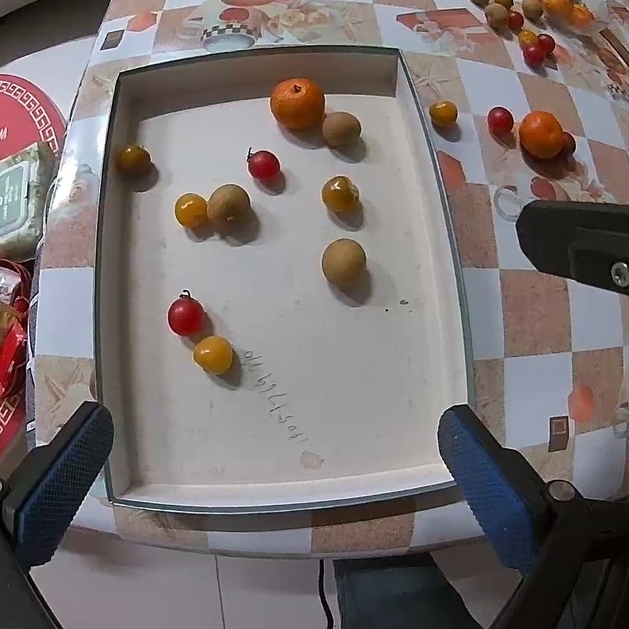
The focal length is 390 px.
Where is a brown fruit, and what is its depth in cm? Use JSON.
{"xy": [341, 129], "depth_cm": 23.5}
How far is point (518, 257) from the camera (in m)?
0.238
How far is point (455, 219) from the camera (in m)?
0.245
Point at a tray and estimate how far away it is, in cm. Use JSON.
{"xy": [427, 158], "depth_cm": 22.4}
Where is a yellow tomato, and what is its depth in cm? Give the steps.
Pixel: (213, 353)
Opposite edges: (200, 340), (229, 370)
Apparent size = √((229 - 200)² + (370 - 340)²) = 42 px
Actual size ≈ 2.3 cm
Distance from the camera = focal length · actual size / apparent size = 390 · 2.3 / 42 = 21.4 cm
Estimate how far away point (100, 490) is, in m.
0.220
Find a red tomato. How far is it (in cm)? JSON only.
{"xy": [186, 317], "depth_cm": 21.6}
